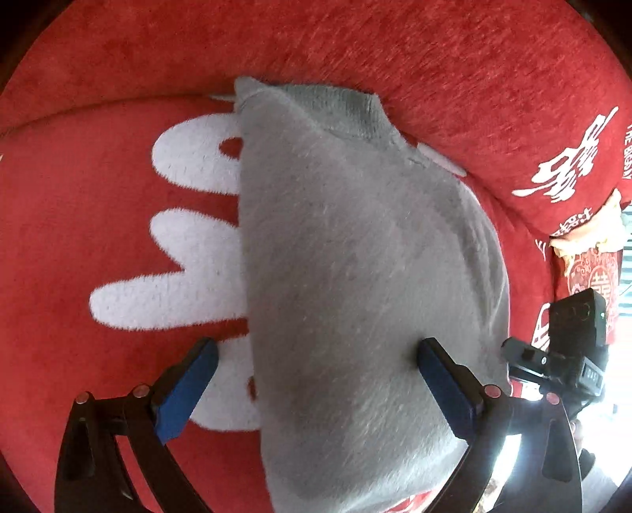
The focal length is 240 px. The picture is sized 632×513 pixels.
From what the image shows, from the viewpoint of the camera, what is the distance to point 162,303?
3.92 inches

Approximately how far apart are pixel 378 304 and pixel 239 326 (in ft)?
0.23

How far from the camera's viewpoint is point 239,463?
3.84 inches

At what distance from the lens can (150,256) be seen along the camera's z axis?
0.10 metres

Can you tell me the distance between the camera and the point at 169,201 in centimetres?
10.8

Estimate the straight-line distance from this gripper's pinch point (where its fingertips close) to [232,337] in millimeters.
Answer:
46

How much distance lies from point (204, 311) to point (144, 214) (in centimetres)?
6.0

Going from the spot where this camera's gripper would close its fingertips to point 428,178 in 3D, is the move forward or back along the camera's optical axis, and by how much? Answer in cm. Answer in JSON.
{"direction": "forward", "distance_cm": 4.0}

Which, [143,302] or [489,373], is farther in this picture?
[489,373]

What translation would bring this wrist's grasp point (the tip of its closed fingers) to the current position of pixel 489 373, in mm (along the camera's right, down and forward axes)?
(130, 47, 4)

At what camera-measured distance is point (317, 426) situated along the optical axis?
96mm

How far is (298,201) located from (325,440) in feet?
0.39

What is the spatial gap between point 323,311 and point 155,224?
0.09 m

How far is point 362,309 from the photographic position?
0.376 ft

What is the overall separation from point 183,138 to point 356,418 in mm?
178

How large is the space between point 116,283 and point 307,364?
101 millimetres

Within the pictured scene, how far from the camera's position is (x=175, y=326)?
10.1 cm

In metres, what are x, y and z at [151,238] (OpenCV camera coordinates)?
(-0.082, -0.013, 0.100)

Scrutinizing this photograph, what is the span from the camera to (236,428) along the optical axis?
103 mm

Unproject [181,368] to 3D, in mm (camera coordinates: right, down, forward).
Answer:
(-52, 40, 78)

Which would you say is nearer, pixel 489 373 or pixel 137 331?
pixel 137 331

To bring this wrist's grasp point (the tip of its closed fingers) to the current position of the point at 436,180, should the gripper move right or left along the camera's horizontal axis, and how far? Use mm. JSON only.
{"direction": "right", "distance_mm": 97}

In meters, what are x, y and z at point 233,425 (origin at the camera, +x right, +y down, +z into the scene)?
(-0.044, 0.084, 0.102)

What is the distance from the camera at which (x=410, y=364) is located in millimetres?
118
